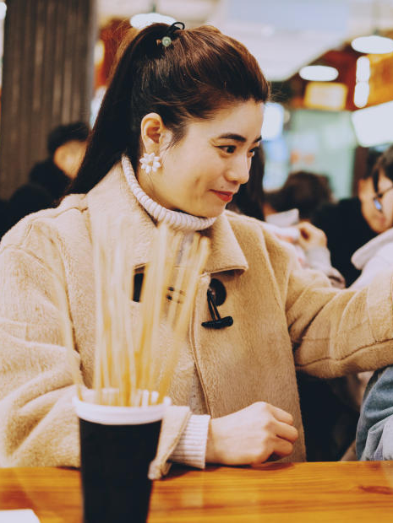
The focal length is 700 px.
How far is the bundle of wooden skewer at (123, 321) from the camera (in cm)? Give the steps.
Edge pixels: (119, 225), (119, 406)
True size ≈ 19.8 cm
Size in the image = 406 - 225 = 181 px
Distance = focal length * true size / size in the image = 700 * 19.8 / 181 = 76.6 cm
